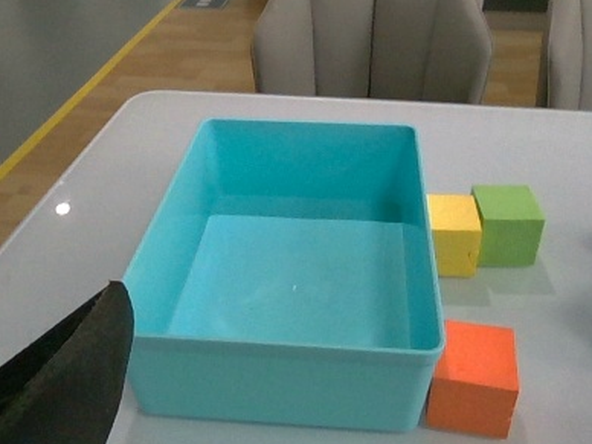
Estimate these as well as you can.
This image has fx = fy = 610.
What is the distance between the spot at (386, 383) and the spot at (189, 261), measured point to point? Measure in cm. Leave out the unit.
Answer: 26.5
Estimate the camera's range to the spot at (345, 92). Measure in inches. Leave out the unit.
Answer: 43.1
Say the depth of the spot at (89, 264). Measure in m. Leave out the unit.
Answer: 0.636
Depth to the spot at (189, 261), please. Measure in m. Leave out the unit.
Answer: 0.614
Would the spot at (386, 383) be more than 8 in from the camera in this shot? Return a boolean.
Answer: true
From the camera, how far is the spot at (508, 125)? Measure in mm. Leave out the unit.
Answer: 900
